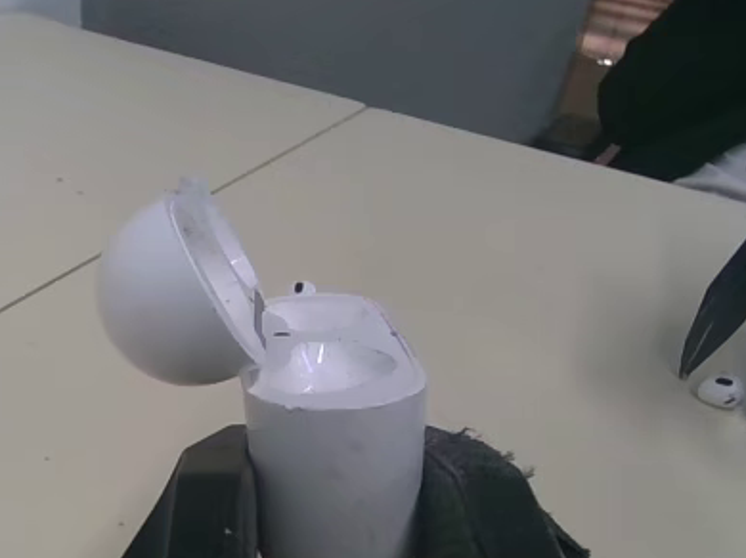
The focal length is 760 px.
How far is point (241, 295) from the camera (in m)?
0.085
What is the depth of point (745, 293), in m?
0.311
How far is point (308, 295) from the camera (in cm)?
9.0
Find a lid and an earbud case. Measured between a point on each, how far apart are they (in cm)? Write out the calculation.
Lid: pixel (159, 291), depth ≈ 8.0 cm
Earbud case: pixel (333, 484), depth ≈ 7.6 cm
Gap across the image ≈ 2.7 cm
Depth gap = 8.0 - 7.6 = 0.4 cm
Straight-line distance = √(gap across the image² + depth gap²) = √(2.7² + 0.4²) = 2.7 cm
